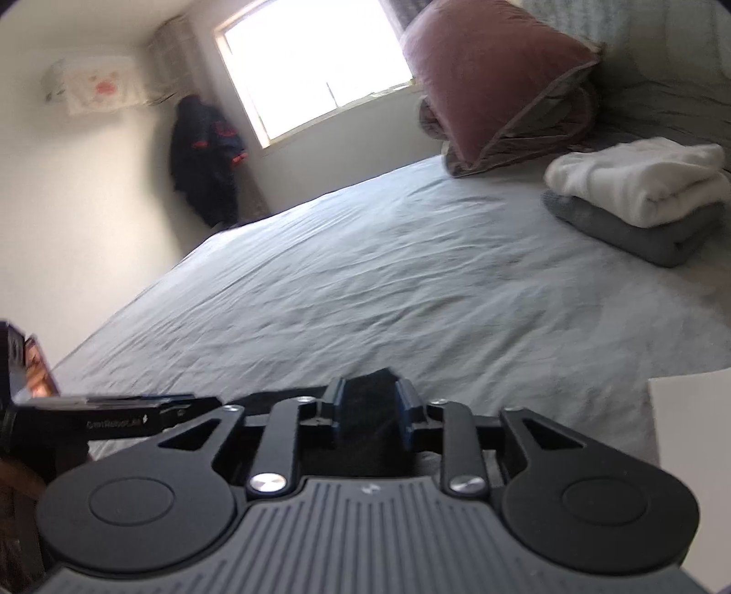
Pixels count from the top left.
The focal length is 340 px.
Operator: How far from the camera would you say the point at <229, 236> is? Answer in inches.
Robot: 67.0 in
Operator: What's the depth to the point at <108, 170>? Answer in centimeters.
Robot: 174.5 cm
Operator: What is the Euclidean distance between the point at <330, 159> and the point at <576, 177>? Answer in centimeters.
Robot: 244.9 cm
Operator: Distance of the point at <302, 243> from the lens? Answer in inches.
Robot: 32.2 in
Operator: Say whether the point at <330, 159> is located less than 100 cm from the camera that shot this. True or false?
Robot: false
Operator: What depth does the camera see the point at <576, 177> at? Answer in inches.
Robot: 11.2 in
